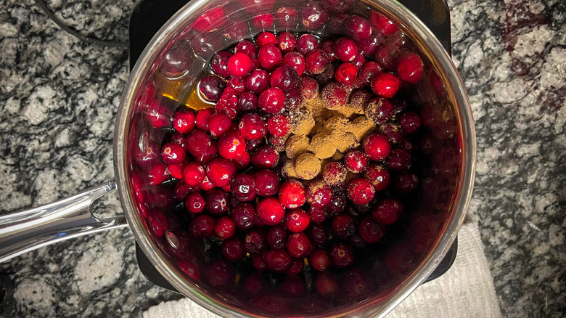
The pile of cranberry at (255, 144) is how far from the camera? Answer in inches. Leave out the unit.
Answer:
11.3
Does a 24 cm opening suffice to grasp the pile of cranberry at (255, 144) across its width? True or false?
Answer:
true
